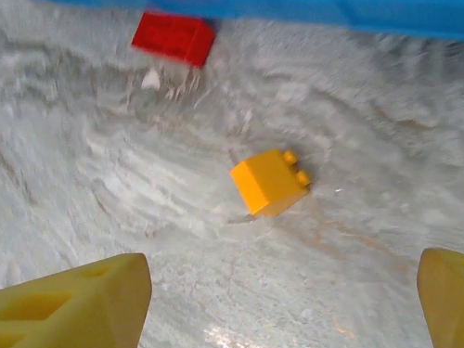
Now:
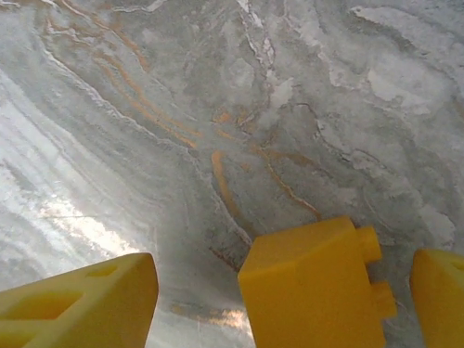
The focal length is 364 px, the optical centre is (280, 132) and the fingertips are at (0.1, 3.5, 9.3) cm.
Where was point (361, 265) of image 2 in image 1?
[283, 164]
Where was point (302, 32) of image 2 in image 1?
[248, 91]
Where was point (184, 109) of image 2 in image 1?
[214, 138]
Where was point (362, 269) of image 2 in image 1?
[284, 165]
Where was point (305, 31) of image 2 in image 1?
[249, 90]
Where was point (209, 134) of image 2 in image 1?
[226, 143]
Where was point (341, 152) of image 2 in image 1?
[276, 129]
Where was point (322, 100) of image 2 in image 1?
[263, 112]
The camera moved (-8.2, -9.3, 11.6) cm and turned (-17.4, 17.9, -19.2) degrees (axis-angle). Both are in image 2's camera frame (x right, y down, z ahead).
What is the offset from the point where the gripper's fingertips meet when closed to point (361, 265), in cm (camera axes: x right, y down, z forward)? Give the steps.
Same point in image 1: (283, 164)
Lens distortion: small
Corrected for the turn = (283, 164) rotated by (17.4, -17.9, 19.2) degrees = (174, 31)
Disparity in y = 31 − 265 = -234 px
Pixels from centre = 31 − 132 = -101 px
Depth = (focal length × move down − pixels from centre × move ahead) ÷ disparity = (364 × (-9.3) − (-101) × 11.6) ÷ (-234) = (-3385.2 − (-1171.6)) ÷ (-234) = -2213.6 ÷ (-234) = 9.5 cm
Right of the camera = (x − centre x) × depth ÷ focal length = (361 − 280) × 9.5 ÷ 364 = 2.1 cm
Down from the camera = (y − centre y) × depth ÷ focal length = (265 − 132) × 9.5 ÷ 364 = 3.5 cm
From the fingertips = (right, down, depth) − fingertips = (2.1, 3.5, 9.5) − (0.1, 3.5, 9.3) = (2.0, 0.0, 0.2) cm
Between the fingers? maybe
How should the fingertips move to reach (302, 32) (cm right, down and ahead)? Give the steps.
Same point in image 1: (248, 91)
Lens distortion: small
Corrected for the turn = (248, 91) rotated by (17.4, -17.9, 19.2) degrees = (158, -67)
Disparity in x = 158 − 302 = -144 px
Pixels from centre = 158 − 280 = -122 px
Depth = (focal length × move right − pixels from centre × move ahead) ÷ disparity = (364 × (-8.2) − (-122) × 11.6) ÷ (-144) = (-2984.8 − (-1415.2)) ÷ (-144) = -1569.6 ÷ (-144) = 10.9 cm
Right of the camera = (x − centre x) × depth ÷ focal length = (302 − 280) × 10.9 ÷ 364 = 0.7 cm
Down from the camera = (y − centre y) × depth ÷ focal length = (32 − 132) × 10.9 ÷ 364 = -3.0 cm
From the fingertips = (right, down, depth) − fingertips = (0.7, -3.0, 10.9) − (0.1, 3.5, 9.3) = (0.6, -6.5, 1.6) cm
Between the fingers? no
